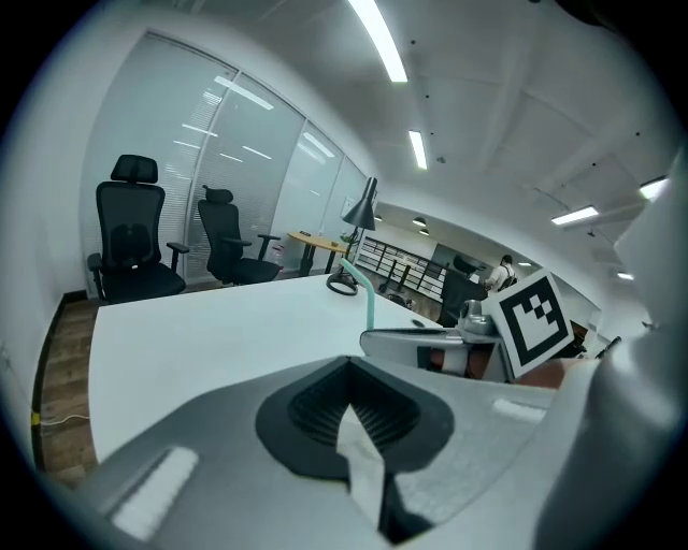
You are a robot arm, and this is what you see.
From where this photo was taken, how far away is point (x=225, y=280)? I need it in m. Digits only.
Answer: 1.093
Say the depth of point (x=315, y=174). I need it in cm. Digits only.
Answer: 228.4
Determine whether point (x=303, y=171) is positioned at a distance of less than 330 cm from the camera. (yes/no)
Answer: yes
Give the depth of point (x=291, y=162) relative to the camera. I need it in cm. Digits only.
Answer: 186.9
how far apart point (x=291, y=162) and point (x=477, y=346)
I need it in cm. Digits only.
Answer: 251.5
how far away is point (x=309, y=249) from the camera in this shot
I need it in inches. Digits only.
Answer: 85.1
